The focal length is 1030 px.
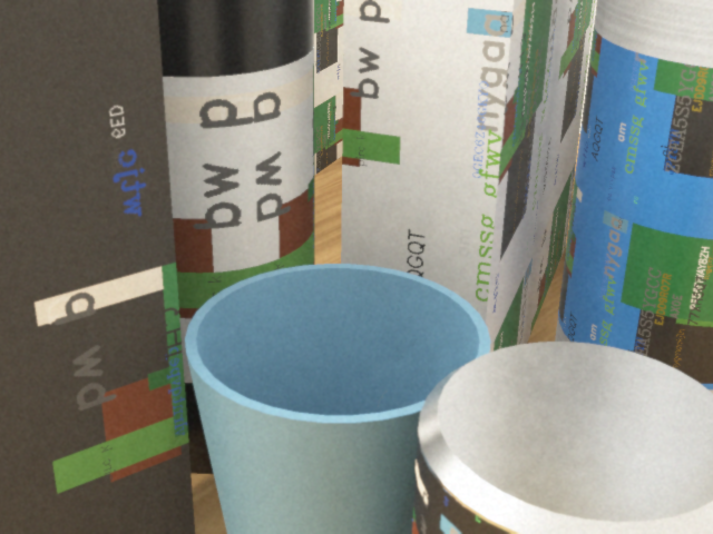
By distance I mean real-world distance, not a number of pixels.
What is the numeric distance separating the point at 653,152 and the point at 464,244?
0.07 m

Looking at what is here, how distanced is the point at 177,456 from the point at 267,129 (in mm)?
105

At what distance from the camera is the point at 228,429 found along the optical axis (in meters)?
0.26

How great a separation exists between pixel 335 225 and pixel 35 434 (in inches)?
12.23

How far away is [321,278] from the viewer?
0.32 m

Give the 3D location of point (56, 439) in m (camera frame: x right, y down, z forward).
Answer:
(-0.082, 0.047, 0.283)

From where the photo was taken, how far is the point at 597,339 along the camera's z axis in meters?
0.37

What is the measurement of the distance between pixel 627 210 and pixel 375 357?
100 mm

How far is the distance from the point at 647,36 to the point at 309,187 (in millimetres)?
122

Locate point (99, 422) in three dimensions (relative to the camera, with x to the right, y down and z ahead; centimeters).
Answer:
(-7.2, 4.4, 29.0)

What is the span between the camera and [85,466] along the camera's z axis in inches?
11.52

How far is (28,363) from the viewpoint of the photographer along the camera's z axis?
269mm

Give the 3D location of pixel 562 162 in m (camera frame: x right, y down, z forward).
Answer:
(0.094, -0.048, 0.472)

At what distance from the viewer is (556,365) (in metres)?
0.24

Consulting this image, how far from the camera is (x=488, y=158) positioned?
12.54 inches

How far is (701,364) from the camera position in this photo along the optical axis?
0.36 metres

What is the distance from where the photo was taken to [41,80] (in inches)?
9.52

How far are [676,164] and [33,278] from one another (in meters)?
0.20
